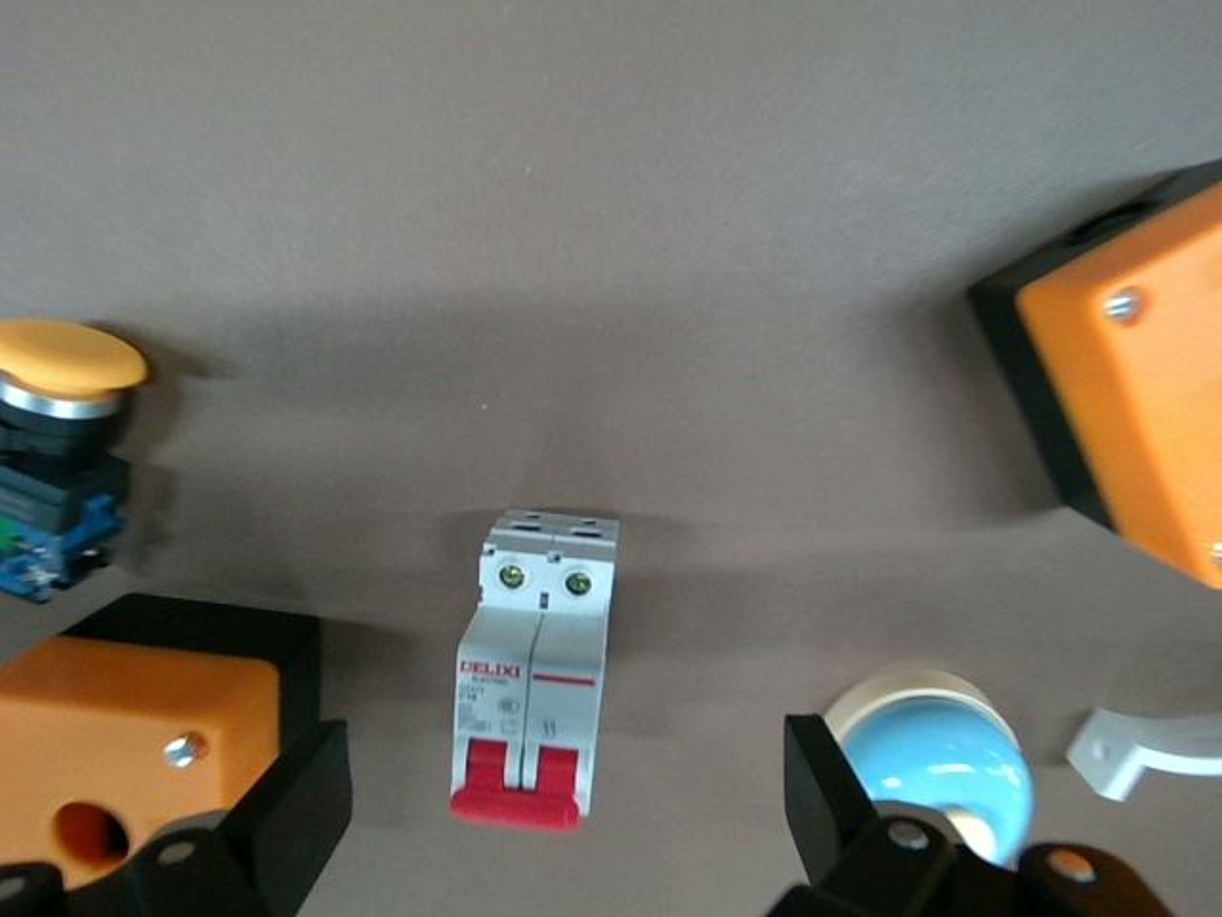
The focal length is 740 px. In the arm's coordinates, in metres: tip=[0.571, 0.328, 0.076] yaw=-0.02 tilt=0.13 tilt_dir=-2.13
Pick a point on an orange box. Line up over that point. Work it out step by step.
Orange box: at (136, 736)
Going straight down, the gripper lands at: (574, 693)
Gap right in the image ≈ -0.113 m
Gap up in the image ≈ -0.015 m
Image right, in the arm's axes = (cos(yaw), sin(yaw)) = (cos(-0.02), sin(-0.02)) = (1.000, -0.020)
Image up, in the arm's axes = (-sin(yaw), cos(yaw)) = (0.020, 1.000)
Move = gap right × image right + gap up × image up = -0.113 × (1.000, -0.020) + (-0.015) × (0.020, 1.000) = (-0.113, -0.013) m
Target = tip + move = (0.571, 0.328) + (-0.113, -0.013) = (0.458, 0.315) m
Distance to move = √((-0.113)² + (-0.013)²) = 0.114 m
Lined up before the move (within 0.02 m)? 0.114 ≥ 0.02, so no
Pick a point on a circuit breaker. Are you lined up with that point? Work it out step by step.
Circuit breaker: at (537, 667)
Going straight down, the gripper lands at: (574, 693)
Gap right in the image ≈ -0.008 m
Gap up in the image ≈ 0.007 m
Image right, in the arm's axes = (cos(yaw), sin(yaw)) = (cos(-0.02), sin(-0.02)) = (1.000, -0.020)
Image up, in the arm's axes = (-sin(yaw), cos(yaw)) = (0.020, 1.000)
Move = gap right × image right + gap up × image up = -0.008 × (1.000, -0.020) + 0.007 × (0.020, 1.000) = (-0.008, 0.007) m
Target = tip + move = (0.571, 0.328) + (-0.008, 0.007) = (0.563, 0.335) m
Distance to move = √((-0.008)² + 0.007²) = 0.011 m
Lined up (within 0.02 m)? 0.011 < 0.02, so yes
